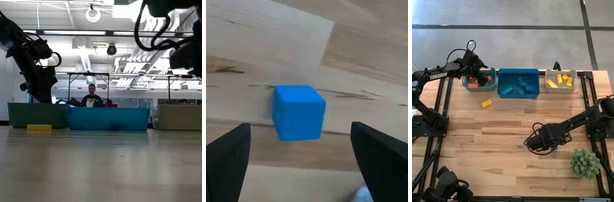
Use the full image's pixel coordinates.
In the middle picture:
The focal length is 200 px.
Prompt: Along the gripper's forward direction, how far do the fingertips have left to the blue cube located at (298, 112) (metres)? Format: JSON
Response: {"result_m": 0.027}

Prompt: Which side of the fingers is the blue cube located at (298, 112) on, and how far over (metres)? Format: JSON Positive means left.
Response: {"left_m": 0.001}

